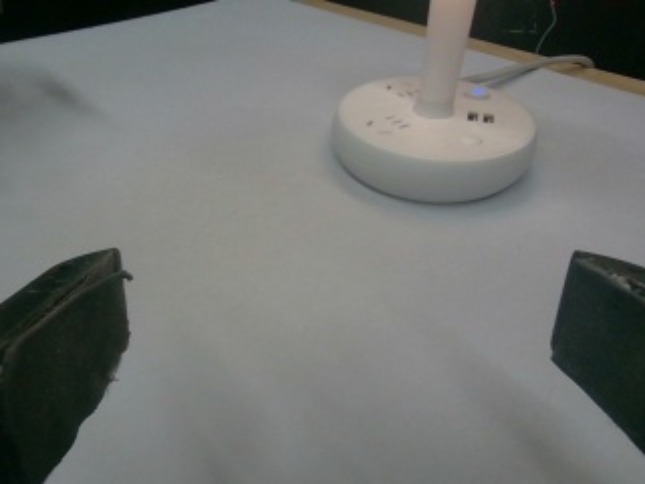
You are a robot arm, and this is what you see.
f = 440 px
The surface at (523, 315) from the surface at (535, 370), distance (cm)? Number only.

3

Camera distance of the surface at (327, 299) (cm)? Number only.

19

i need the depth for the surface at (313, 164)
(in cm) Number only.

27

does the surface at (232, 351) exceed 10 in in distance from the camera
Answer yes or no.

no

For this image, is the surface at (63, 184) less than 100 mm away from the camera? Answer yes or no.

no

